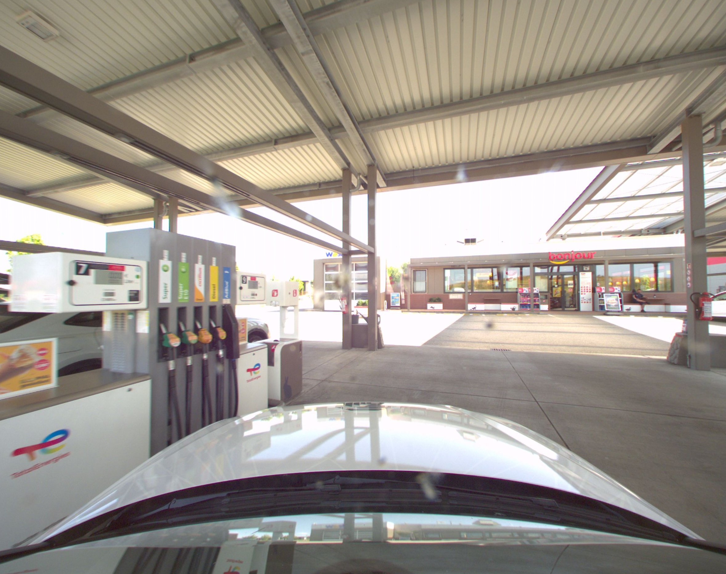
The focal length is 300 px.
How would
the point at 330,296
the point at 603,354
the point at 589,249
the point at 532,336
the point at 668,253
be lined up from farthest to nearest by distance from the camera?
1. the point at 330,296
2. the point at 589,249
3. the point at 668,253
4. the point at 532,336
5. the point at 603,354

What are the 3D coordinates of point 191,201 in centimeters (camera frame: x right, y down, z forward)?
(-194, -95, 332)

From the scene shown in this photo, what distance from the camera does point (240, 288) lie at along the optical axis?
3208 millimetres

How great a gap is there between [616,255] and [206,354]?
21.0 meters

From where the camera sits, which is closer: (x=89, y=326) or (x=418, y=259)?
(x=89, y=326)

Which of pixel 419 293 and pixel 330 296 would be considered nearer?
pixel 419 293

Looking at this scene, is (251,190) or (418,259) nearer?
(251,190)

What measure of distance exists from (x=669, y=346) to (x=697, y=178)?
3221 mm

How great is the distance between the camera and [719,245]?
85.3 feet

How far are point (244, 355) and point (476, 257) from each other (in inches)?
775

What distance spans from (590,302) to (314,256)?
59.3 feet

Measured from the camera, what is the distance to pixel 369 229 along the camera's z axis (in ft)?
25.1

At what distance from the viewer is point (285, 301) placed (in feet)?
13.9

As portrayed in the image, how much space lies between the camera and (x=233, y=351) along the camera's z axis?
290cm

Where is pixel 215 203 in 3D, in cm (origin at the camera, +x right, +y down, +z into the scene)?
(-177, -98, 353)

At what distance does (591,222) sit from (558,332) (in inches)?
363

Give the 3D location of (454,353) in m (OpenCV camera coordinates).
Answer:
(2.14, 1.54, 7.09)

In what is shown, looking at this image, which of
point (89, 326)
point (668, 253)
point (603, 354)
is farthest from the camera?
point (668, 253)

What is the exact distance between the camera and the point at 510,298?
19786mm

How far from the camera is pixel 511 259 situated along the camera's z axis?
65.2ft

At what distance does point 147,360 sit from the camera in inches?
87.2

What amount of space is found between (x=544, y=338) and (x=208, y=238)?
9817 millimetres

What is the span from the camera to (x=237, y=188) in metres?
3.03
